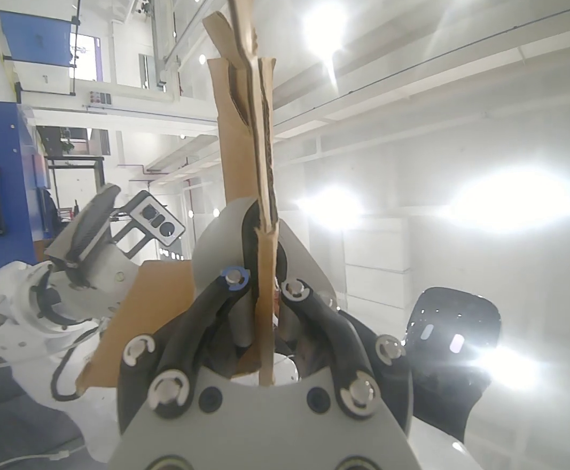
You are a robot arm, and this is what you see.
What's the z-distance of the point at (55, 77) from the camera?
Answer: 4065 millimetres.
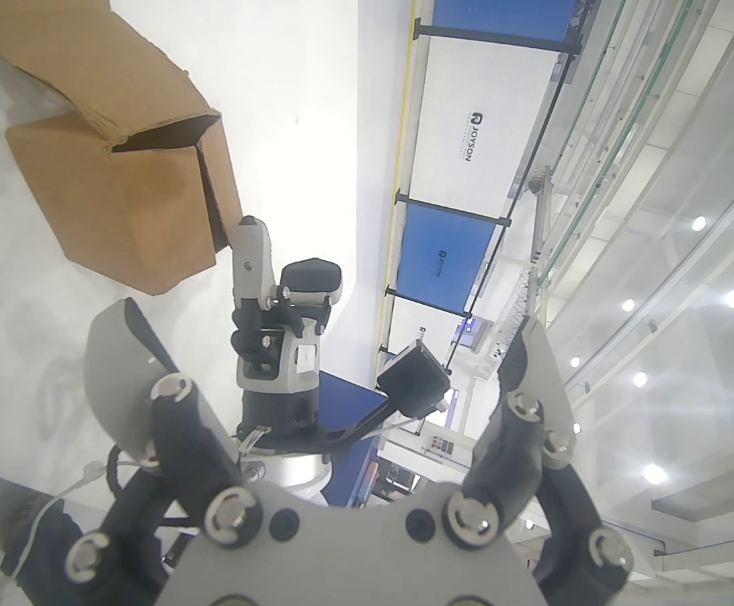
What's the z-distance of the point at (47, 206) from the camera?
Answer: 167 millimetres.
